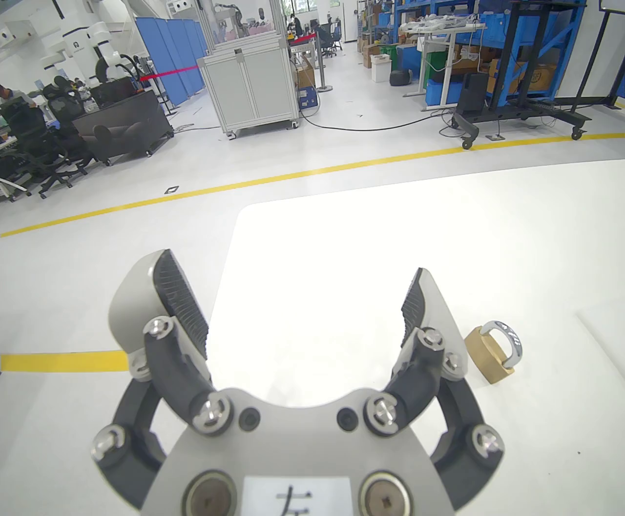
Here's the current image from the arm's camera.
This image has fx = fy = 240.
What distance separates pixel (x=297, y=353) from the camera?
approximately 0.26 m
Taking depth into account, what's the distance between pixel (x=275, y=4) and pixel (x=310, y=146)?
approximately 1.43 m
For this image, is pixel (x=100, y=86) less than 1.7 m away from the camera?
no
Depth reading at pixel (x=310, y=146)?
approximately 2.41 m
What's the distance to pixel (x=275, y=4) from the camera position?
approximately 2.14 m
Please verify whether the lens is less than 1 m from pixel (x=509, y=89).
no
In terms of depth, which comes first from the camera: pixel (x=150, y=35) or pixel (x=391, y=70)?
pixel (x=391, y=70)
